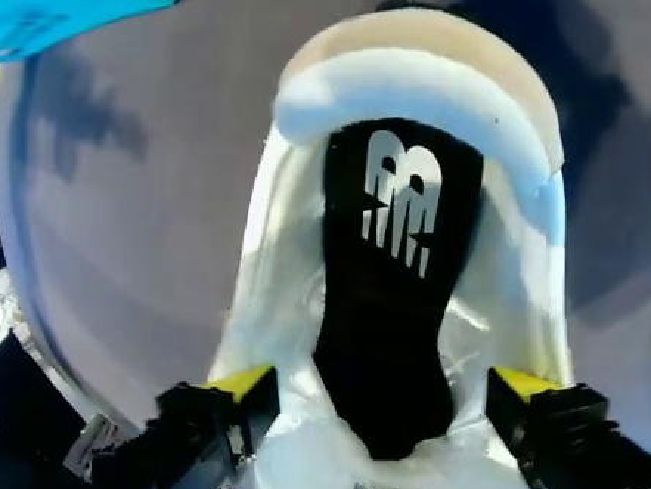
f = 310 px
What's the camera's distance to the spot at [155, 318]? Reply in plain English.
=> The distance from the camera to the spot at [155, 318] is 0.250 metres.
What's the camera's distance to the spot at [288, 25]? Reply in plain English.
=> The distance from the camera to the spot at [288, 25] is 0.138 metres.
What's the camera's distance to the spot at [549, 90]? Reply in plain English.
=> The distance from the camera to the spot at [549, 90] is 0.112 metres.
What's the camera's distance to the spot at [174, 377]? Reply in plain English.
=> The distance from the camera to the spot at [174, 377] is 0.279 metres.
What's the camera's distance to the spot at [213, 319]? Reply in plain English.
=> The distance from the camera to the spot at [213, 319] is 0.226 metres.
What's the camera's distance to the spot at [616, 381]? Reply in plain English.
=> The distance from the camera to the spot at [616, 381] is 0.152 metres.
